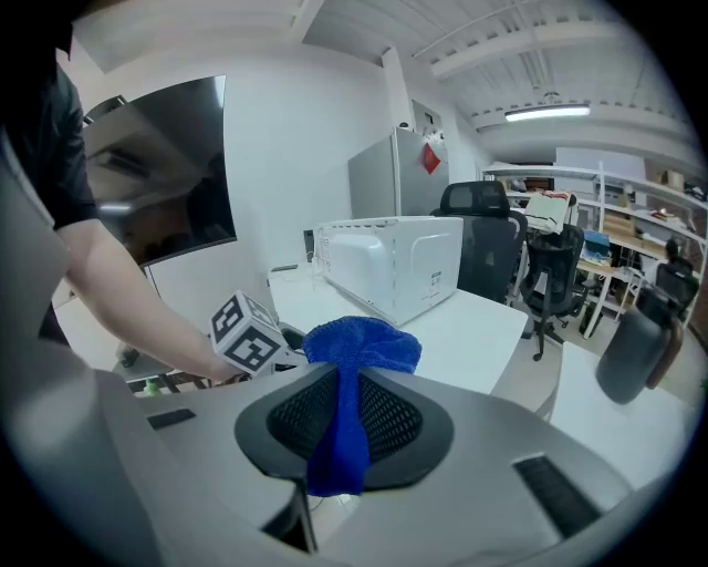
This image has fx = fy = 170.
distance the surface at (x=437, y=373) and the surface at (x=342, y=235)

426 millimetres.

Report the depth value at the surface at (x=342, y=235).

494 millimetres.

Where along the depth axis is the surface at (x=257, y=135), counting from the camera?

808 millimetres.

Which is nearer in depth, the surface at (x=418, y=150) or the surface at (x=257, y=363)?

The surface at (x=257, y=363).

Which has the lower depth value, the surface at (x=485, y=177) or the surface at (x=401, y=257)?

The surface at (x=401, y=257).

Camera-to-surface at (x=437, y=373) range?

263 millimetres.

